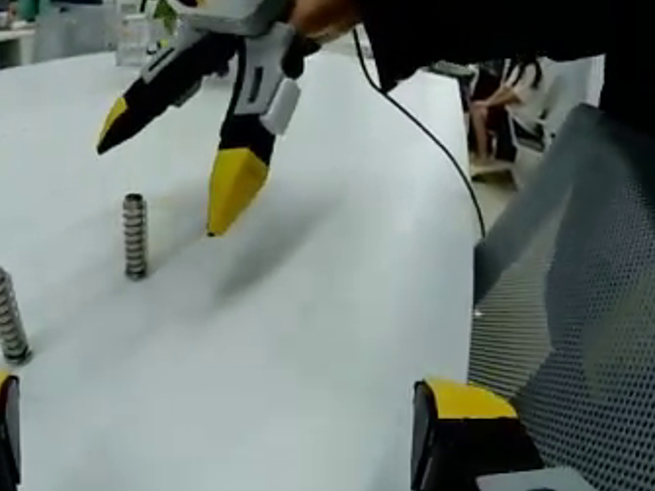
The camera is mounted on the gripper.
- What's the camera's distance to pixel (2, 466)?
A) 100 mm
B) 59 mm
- B)
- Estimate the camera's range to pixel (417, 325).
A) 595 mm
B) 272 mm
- B)
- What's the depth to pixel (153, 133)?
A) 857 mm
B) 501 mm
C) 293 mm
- B)
